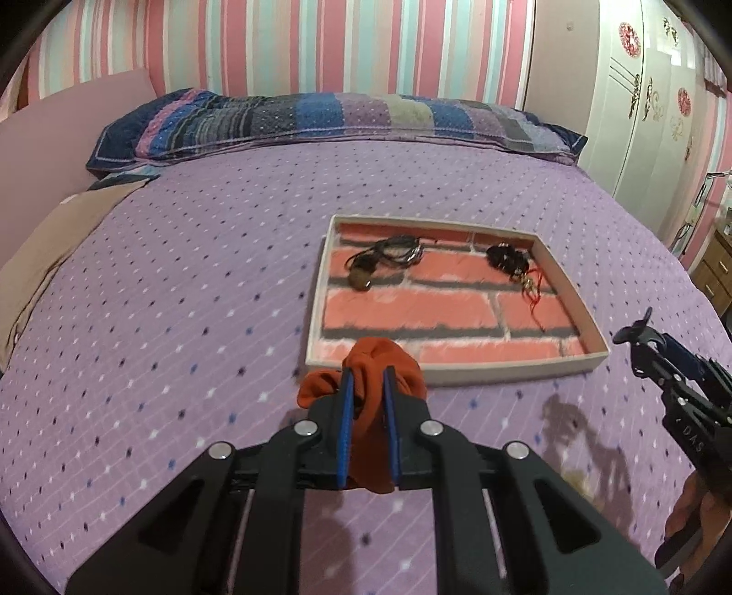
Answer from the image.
the spot at (279, 472) distance from viewpoint	55 mm
camera range to the spot at (201, 443)	188 mm
distance the spot at (448, 239) to the spot at (201, 443)	408 mm
depth reading for the spot at (517, 252)	382 mm
the spot at (270, 196) → the spot at (397, 196) length	254 mm
estimated 3D distance, the spot at (517, 252) to the spot at (392, 515)	382 mm
